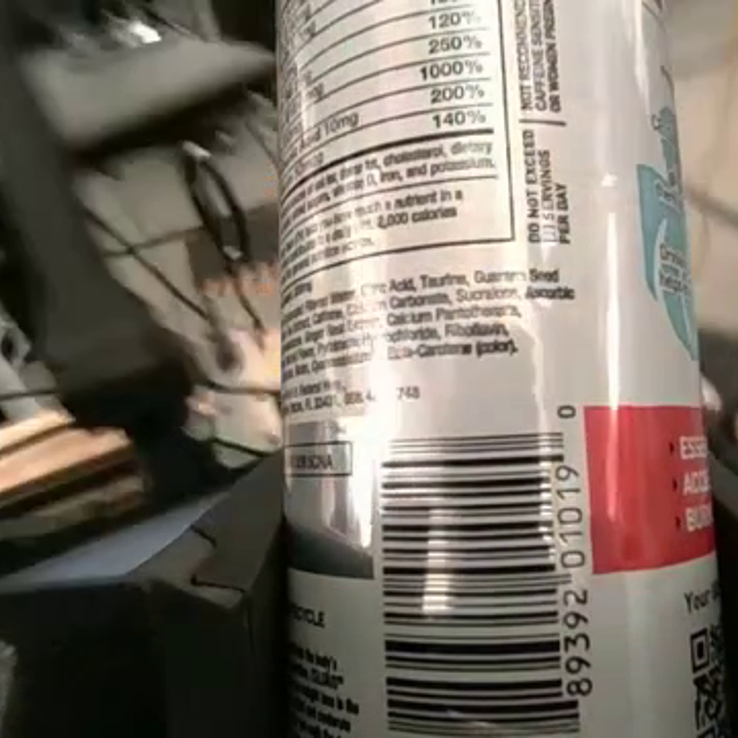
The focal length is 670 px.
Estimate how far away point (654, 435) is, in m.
0.077
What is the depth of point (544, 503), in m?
0.073
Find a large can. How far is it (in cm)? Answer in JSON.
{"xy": [503, 591], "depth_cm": 7.2}
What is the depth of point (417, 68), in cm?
8.1
